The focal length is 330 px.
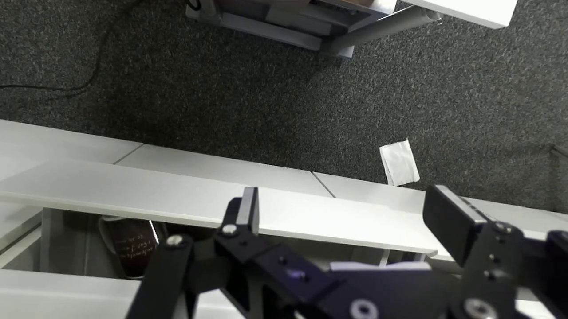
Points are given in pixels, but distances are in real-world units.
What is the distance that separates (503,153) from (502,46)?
469 mm

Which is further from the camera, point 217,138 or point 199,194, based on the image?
point 217,138

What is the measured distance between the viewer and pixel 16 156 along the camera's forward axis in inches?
30.60

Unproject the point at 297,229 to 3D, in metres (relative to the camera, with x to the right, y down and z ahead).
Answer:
(0.017, 0.094, 0.443)

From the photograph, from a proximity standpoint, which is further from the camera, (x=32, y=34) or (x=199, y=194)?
(x=32, y=34)

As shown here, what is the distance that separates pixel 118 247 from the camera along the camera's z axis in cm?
46.5

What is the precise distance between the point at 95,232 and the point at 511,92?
5.168 ft

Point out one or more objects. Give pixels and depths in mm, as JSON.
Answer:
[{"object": "dark mug", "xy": [133, 246], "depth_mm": 459}]

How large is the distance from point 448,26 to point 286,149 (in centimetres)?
78.8

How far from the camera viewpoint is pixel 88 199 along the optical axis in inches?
15.82

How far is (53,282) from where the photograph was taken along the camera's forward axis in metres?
0.357

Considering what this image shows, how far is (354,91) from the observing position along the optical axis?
4.205 ft

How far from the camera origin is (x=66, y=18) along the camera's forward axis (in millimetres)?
1065

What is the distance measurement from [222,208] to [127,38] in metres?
0.919

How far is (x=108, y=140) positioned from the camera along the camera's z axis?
114.2cm

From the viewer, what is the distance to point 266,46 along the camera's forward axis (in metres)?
1.174

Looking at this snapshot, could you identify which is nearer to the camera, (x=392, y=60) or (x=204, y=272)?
(x=204, y=272)

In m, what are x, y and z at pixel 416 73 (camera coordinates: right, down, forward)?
(0.520, -0.349, 1.297)
